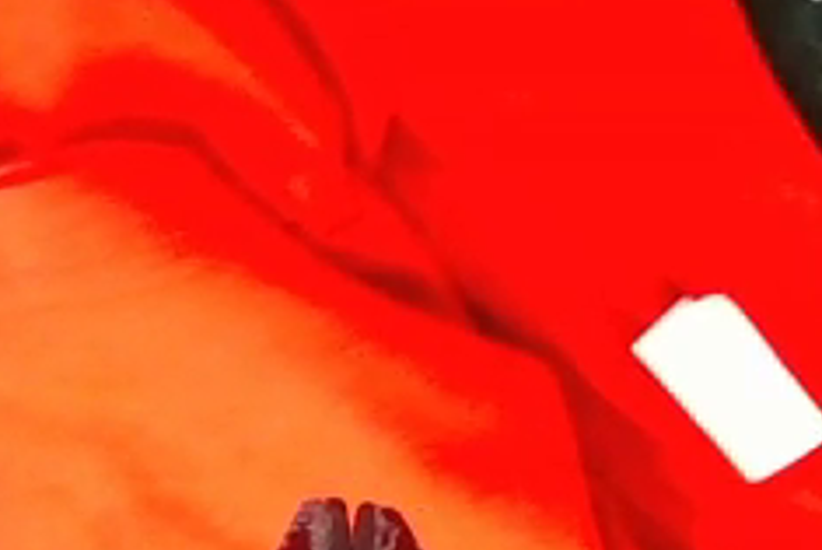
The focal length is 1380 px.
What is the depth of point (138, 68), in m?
0.20
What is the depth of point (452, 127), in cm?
19.6
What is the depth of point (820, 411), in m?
0.18
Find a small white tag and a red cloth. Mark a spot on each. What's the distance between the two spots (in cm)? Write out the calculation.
Small white tag: at (708, 352), depth ≈ 19.0 cm
Red cloth: at (295, 89), depth ≈ 19.4 cm
Offset across the image ≈ 6.8 cm
Depth offset = 19.4 - 19.0 = 0.4 cm
Total distance = sqrt(offset across the image^2 + depth offset^2) = sqrt(6.8^2 + 0.4^2) = 6.8 cm
